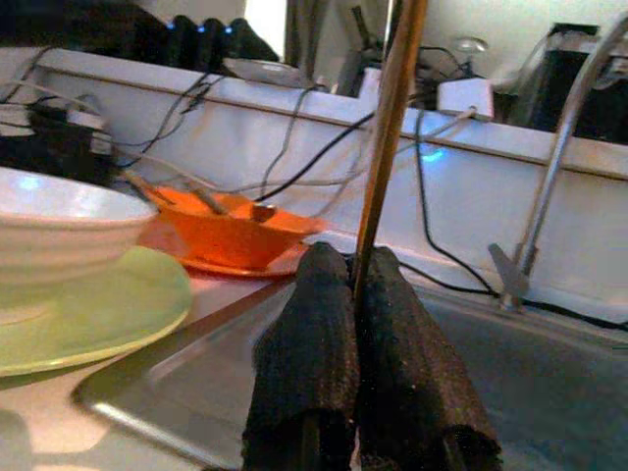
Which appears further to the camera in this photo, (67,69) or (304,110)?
(67,69)

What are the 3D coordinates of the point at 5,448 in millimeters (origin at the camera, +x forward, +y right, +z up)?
(136, -107, -75)

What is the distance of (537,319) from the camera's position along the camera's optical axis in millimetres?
482

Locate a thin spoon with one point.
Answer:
[392,129]

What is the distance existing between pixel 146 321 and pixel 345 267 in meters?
0.17

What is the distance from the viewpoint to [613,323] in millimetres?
508

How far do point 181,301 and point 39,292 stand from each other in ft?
0.29

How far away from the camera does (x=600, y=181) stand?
50.6 cm

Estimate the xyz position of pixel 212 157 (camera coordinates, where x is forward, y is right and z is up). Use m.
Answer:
(0.650, -0.168, 0.123)

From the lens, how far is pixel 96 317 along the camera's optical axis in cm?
20.2

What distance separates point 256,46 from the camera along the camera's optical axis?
70.5 centimetres

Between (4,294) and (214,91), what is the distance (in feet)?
1.72

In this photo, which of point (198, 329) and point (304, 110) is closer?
point (198, 329)

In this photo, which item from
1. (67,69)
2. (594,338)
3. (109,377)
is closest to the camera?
(109,377)

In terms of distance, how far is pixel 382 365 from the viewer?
0.206ft

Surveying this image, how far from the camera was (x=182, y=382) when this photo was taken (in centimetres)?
19.6

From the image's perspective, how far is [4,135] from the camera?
576 millimetres

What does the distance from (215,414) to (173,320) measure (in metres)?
0.07
